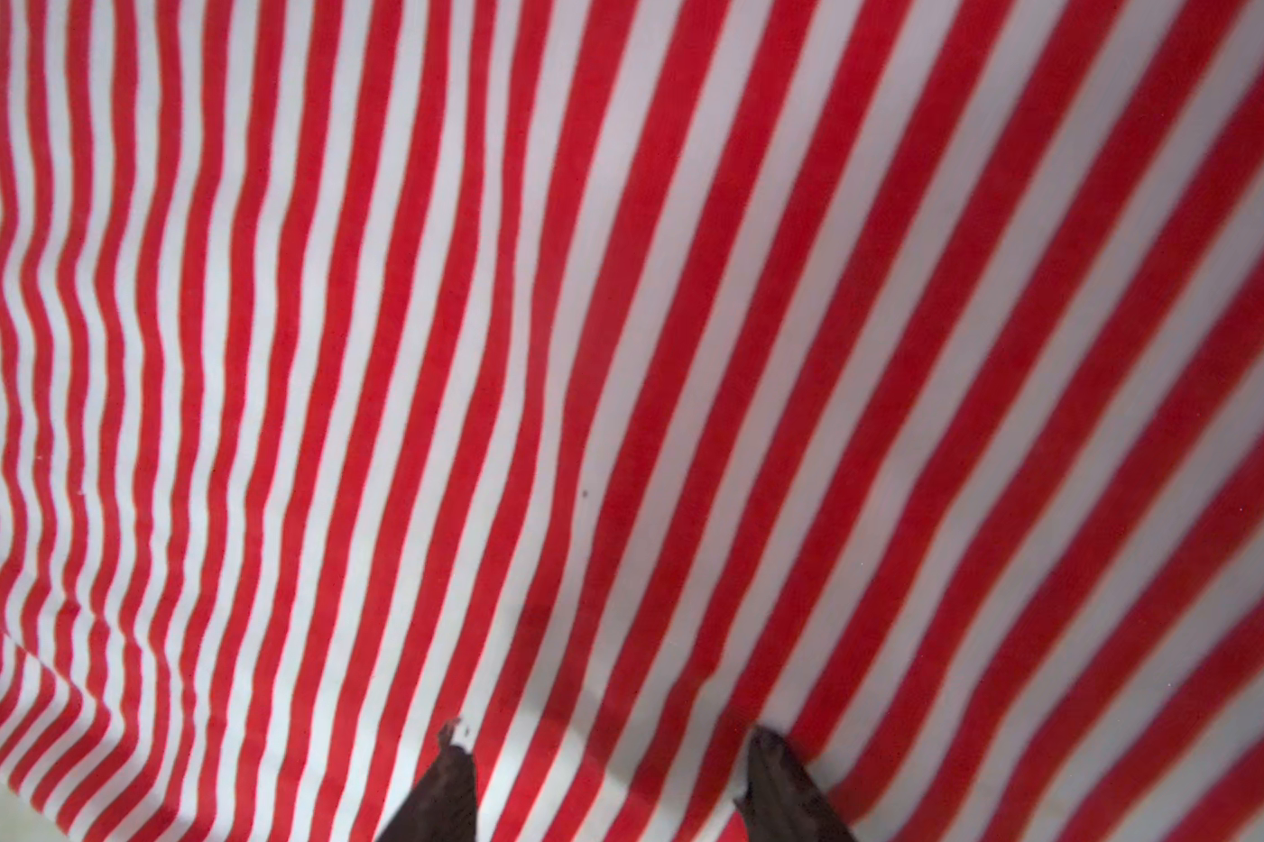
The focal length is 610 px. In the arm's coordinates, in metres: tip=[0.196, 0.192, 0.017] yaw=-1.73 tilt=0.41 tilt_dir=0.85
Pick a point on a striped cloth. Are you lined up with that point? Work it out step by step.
Striped cloth: pixel (612, 334)
Going straight down, the gripper lands at: (627, 728)
Offset right in the picture ~ -0.001 m
Offset up in the picture ~ 0.064 m
Picture right, in the arm's axes = (cos(yaw), sin(yaw)) = (cos(-1.73), sin(-1.73)) = (-0.159, -0.987)
Picture up, in the arm's axes = (-sin(yaw), cos(yaw)) = (0.987, -0.159)
Move = offset right * picture right + offset up * picture up = -0.001 * (-0.159, -0.987) + 0.064 * (0.987, -0.159) = (0.063, -0.009) m
New position = tip + move = (0.196, 0.192) + (0.063, -0.009) = (0.259, 0.183) m
Distance to move = sqrt(0.063**2 + (-0.009)**2) = 0.064 m
Lined up (within 0.02 m)? 0.064 >= 0.02, so no
